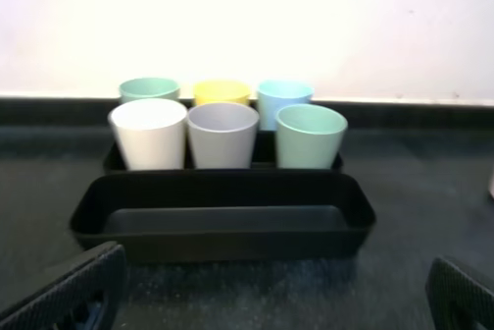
- So how far away from us is the black plastic tray @ <223, 243> in this picture?
- Approximately 26.4 cm.
- The length of the black plastic tray @ <223, 243> is what?
- Approximately 25.8 cm.
